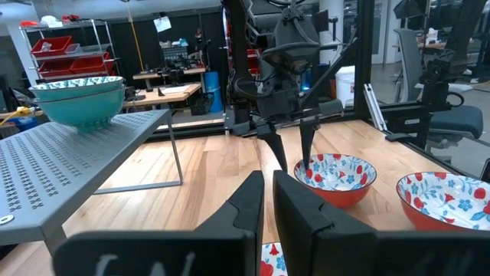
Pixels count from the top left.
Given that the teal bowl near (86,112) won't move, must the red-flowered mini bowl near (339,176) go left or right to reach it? left
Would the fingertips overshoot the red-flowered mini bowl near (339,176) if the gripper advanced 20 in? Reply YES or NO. YES
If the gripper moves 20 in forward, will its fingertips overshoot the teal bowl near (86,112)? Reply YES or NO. YES
